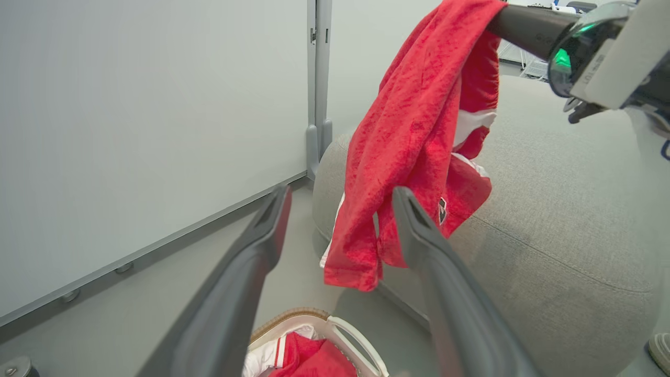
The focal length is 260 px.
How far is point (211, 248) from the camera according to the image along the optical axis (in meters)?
0.676

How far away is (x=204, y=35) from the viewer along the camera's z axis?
484mm

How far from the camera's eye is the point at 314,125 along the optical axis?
2.619 ft

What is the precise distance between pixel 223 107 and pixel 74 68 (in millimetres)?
255

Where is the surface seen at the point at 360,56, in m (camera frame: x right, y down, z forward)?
(0.084, -0.402, 0.825)

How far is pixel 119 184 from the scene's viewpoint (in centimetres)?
48.7

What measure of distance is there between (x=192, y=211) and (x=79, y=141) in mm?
275

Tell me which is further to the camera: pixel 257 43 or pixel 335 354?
pixel 257 43

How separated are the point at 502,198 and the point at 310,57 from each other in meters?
0.577

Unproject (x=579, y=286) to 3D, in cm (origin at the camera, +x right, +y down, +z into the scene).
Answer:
(29.2, 12.7, 29.0)

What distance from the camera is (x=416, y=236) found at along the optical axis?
3.33 inches

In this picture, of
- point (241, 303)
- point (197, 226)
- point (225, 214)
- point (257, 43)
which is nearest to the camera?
point (241, 303)

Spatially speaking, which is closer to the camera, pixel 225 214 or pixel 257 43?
pixel 257 43

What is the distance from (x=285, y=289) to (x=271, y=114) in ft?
1.454

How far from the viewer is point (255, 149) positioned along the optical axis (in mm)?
690

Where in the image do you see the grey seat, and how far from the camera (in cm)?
(549,220), 33.0 cm

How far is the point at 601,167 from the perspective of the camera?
0.423m

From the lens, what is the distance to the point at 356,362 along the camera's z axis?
38.3 centimetres
